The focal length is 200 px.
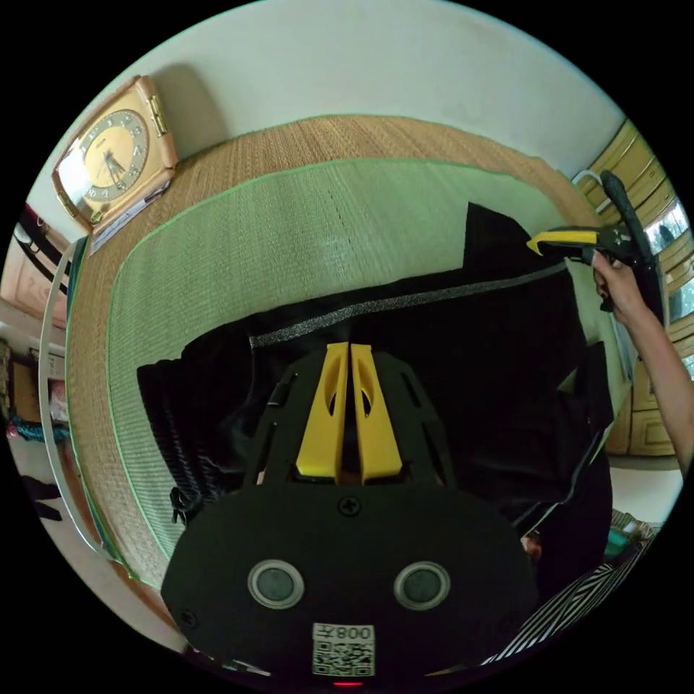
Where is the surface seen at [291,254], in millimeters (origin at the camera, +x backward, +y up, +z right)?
(-205, 110, -64)

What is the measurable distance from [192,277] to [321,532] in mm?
279

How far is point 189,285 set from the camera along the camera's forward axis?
19.4 centimetres

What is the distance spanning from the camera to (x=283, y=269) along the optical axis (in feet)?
0.662

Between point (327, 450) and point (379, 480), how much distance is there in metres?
0.021

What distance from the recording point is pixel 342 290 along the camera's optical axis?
0.661 feet

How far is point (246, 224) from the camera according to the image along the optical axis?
20.9 centimetres

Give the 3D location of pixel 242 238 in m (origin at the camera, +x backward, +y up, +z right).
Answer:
(-0.206, 0.141, -0.131)

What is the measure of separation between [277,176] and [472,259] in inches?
12.00

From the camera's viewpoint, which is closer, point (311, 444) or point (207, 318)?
point (311, 444)

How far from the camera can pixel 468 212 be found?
0.231 meters

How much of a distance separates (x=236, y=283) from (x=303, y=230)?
0.327ft

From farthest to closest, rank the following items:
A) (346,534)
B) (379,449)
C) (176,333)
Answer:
(176,333), (379,449), (346,534)

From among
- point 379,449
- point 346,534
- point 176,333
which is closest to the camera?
point 346,534

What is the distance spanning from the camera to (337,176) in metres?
0.228

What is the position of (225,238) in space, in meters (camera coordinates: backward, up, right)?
(-0.205, 0.145, -0.157)

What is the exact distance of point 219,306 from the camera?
19.2cm

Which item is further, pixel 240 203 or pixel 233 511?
pixel 240 203

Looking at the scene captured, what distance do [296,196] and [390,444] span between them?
0.298 m

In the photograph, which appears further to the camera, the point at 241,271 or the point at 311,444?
the point at 241,271

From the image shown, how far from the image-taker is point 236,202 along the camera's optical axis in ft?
0.703

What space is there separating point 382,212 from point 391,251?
2.52 inches

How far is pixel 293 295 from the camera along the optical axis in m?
0.198
